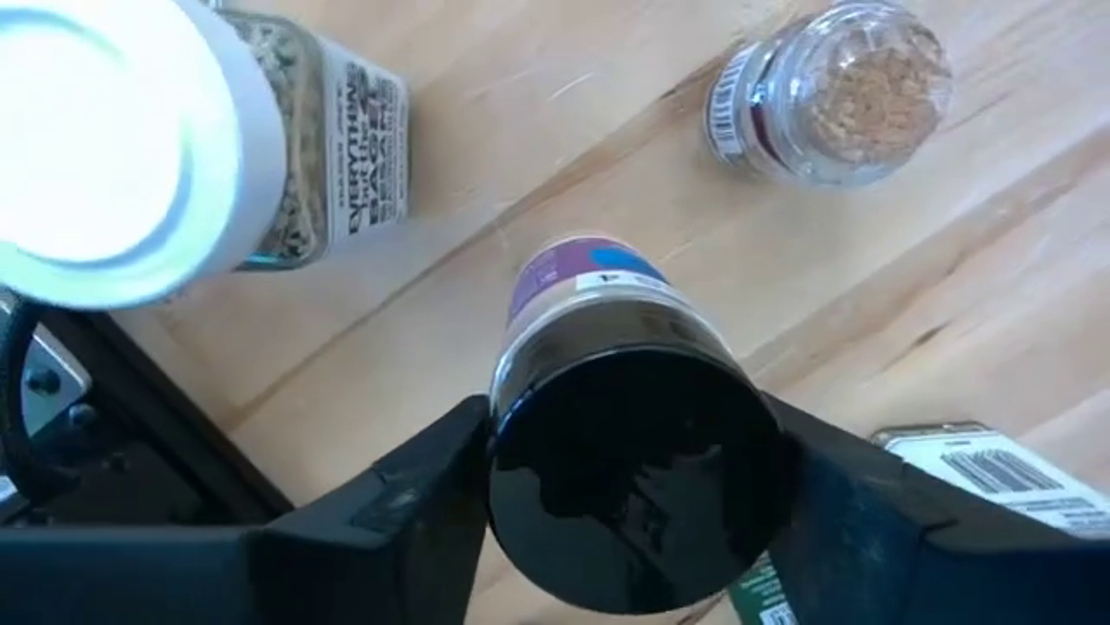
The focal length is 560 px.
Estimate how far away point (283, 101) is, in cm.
10.1
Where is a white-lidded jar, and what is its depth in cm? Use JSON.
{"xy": [144, 132], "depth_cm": 7.5}
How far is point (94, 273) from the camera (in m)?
0.08
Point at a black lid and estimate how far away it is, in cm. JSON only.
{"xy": [637, 474], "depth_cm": 8.3}
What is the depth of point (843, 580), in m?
0.07
